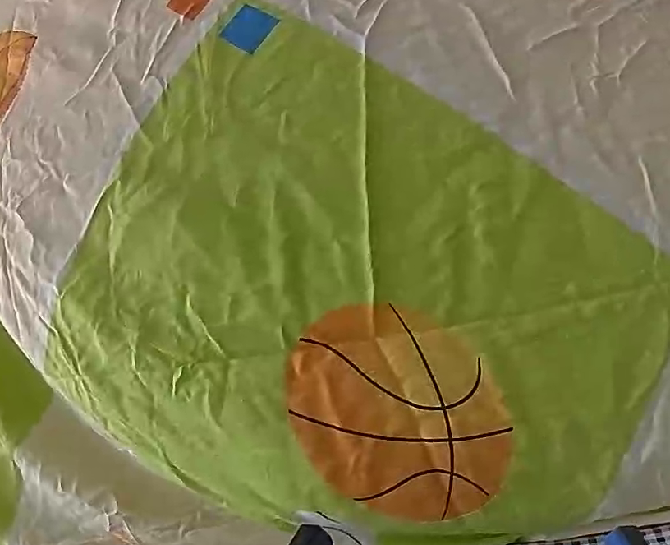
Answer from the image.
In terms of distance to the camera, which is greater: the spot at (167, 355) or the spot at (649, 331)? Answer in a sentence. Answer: The spot at (167, 355) is further away.
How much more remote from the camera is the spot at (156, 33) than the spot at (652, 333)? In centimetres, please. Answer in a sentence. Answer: My estimate is 7.9 centimetres.
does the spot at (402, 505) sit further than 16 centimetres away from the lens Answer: yes
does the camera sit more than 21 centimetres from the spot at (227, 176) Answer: yes
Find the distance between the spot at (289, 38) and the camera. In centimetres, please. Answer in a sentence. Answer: It's 36.4 centimetres away.
